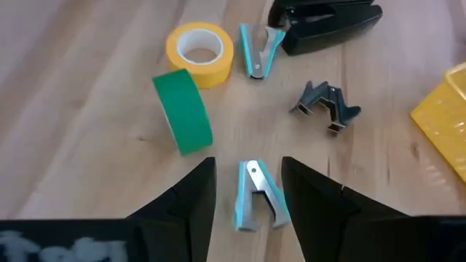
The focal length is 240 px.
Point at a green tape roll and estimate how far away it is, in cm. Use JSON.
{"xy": [177, 90], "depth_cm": 15.2}
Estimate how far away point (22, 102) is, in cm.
19.9
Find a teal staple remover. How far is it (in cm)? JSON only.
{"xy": [258, 58], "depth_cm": 22.7}
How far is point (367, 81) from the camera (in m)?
0.25
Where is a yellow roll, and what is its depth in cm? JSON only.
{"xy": [196, 36], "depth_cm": 22.8}
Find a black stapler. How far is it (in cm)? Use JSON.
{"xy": [324, 22], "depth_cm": 23.8}
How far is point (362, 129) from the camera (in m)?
0.22
